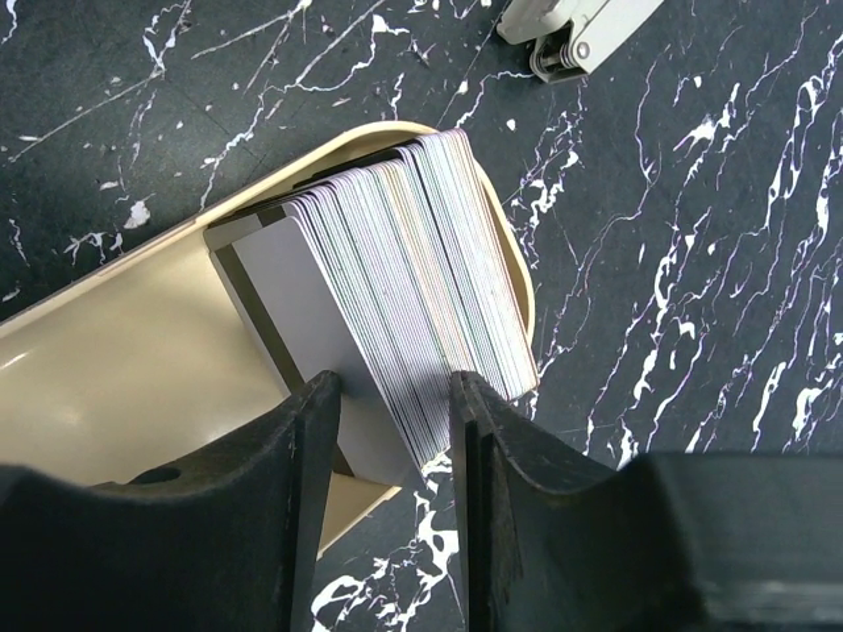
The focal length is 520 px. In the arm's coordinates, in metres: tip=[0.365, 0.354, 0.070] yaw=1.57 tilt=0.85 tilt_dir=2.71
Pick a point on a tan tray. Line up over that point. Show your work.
Tan tray: at (133, 368)
Going straight down, the gripper lands at: (394, 379)
Gap right in the image ≈ -0.068 m
Gap up in the image ≈ 0.001 m
Image right, in the arm's axes = (cos(yaw), sin(yaw)) = (cos(1.57), sin(1.57)) = (0.001, 1.000)
Image up, in the arm's axes = (-sin(yaw), cos(yaw)) = (-1.000, 0.001)
Move = gap right × image right + gap up × image up = -0.068 × (0.001, 1.000) + 0.001 × (-1.000, 0.001) = (-0.001, -0.068) m
Target = tip + move = (0.365, 0.354) + (-0.001, -0.068) = (0.364, 0.286) m
Length of the move = √((-0.001)² + (-0.068)²) = 0.068 m
Lined up before moving (within 0.02 m)? 0.068 ≥ 0.02, so no
